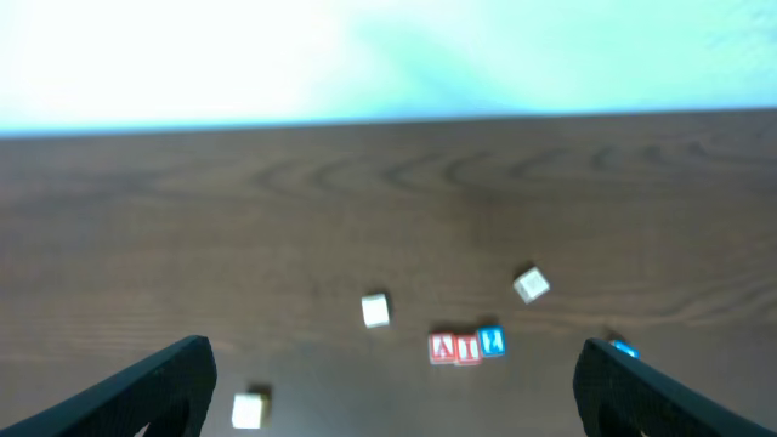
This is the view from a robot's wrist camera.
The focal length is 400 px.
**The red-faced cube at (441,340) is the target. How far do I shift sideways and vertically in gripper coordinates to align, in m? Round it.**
Right 0.06 m; down 0.28 m.

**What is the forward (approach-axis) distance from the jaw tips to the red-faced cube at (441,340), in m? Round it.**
About 0.31 m.

